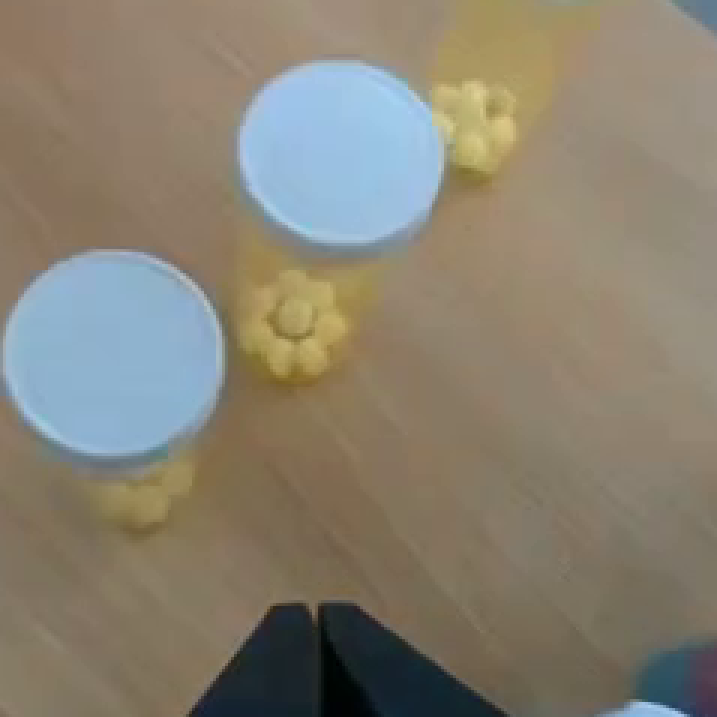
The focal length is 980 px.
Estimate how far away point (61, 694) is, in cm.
16.5
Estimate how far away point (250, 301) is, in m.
0.170
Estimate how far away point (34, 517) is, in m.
0.172
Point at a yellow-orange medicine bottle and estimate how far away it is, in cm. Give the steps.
Position in the image: (340, 148)
Edges: (244, 219), (421, 225)
Size in the image = √((421 − 244)² + (225 − 219)²) = 177 px
Physical size ≈ 2.2 cm
Depth = focal length × physical size / size in the image = 980 × 2.2 / 177 = 12.2 cm
